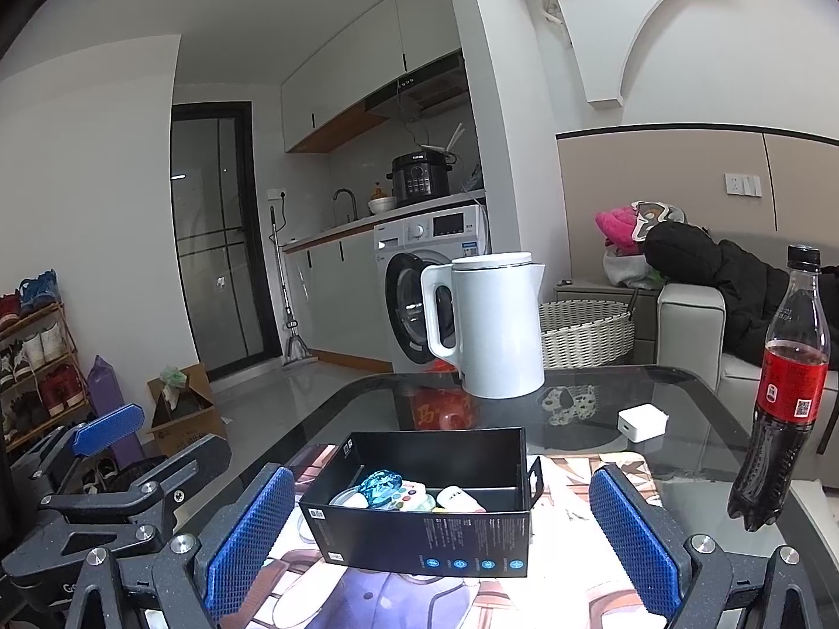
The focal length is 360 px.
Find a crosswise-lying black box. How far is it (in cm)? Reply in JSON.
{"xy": [485, 462], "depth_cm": 34.1}
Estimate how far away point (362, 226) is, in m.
1.792
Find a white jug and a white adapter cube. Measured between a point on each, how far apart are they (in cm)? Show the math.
White jug: pixel (495, 354), depth ≈ 55.9 cm
White adapter cube: pixel (641, 422), depth ≈ 39.2 cm
Gap in the image plane ≈ 18.6 cm
Depth gap = 55.9 - 39.2 = 16.7 cm
Total distance = sqrt(gap in the image plane^2 + depth gap^2) = sqrt(18.6^2 + 16.7^2) = 25.0 cm
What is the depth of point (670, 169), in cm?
116.8
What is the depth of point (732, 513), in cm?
23.4
